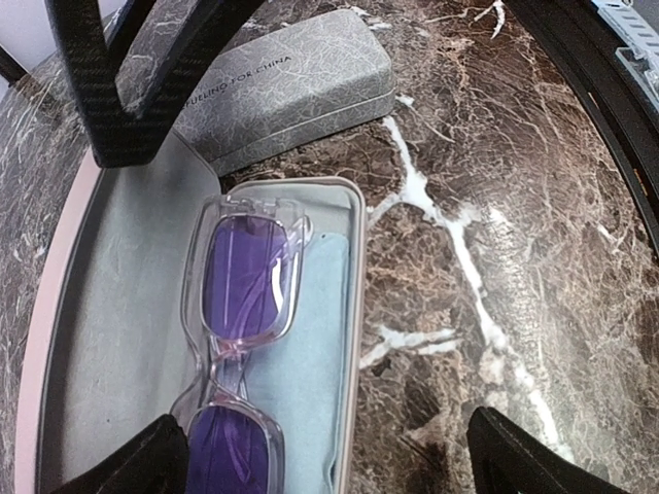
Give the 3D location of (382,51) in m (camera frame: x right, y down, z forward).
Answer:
(0.030, -0.094, 0.150)

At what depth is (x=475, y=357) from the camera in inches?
4.91

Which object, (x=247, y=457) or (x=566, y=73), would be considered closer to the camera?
(x=247, y=457)

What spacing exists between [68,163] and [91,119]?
24.3cm

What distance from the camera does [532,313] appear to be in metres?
0.124

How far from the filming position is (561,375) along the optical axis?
112mm

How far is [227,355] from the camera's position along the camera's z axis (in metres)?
0.120

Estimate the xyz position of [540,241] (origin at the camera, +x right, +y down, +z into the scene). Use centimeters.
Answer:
(9.5, -0.3, 13.3)

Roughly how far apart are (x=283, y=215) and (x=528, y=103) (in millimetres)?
145

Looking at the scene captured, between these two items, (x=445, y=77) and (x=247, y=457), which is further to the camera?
(x=445, y=77)

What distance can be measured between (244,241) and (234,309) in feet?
0.090

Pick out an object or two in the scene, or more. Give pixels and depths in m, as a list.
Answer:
- light-blue cloth (309, 350): 0.137 m
- sunglasses (242, 309): 0.126 m
- open pink case (355, 309): 0.129 m

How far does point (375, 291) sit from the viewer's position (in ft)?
0.474

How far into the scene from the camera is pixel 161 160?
0.121 metres

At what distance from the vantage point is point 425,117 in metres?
0.169

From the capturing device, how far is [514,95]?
6.39 inches

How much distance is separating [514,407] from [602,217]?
9.6cm
